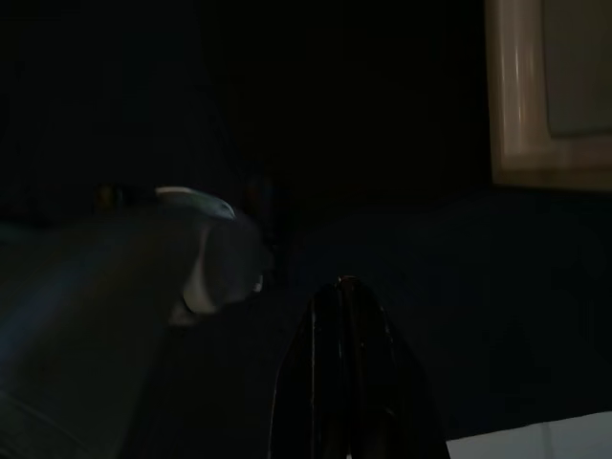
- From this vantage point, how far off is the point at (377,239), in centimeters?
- roughly 62.2 cm
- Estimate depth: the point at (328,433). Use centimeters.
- roughly 6.4 cm
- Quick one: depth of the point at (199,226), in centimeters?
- roughly 27.8 cm
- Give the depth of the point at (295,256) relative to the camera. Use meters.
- roughly 0.622 m
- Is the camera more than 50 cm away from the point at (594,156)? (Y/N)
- N
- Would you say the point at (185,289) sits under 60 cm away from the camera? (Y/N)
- Y
